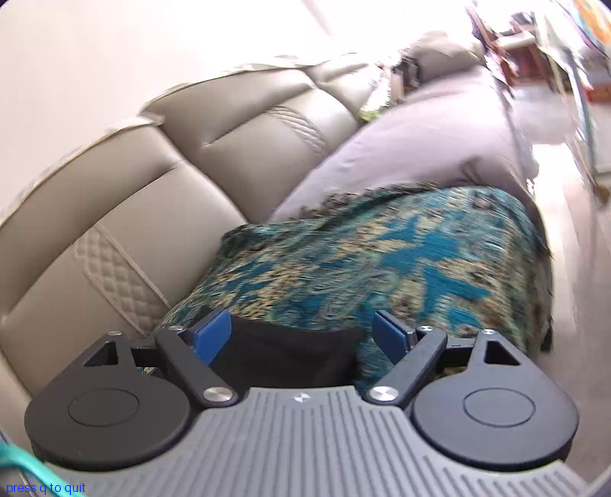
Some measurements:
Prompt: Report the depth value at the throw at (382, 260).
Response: approximately 9.9 inches

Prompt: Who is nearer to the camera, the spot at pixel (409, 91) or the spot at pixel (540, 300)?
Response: the spot at pixel (540, 300)

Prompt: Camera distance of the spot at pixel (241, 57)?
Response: approximately 38.9 inches

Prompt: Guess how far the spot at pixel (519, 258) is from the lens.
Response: approximately 7.1 inches

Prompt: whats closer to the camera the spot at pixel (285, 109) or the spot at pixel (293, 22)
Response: the spot at pixel (285, 109)

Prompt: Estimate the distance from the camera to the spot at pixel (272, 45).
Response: approximately 44.2 inches

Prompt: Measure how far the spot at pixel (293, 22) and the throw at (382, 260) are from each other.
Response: approximately 65.5 inches

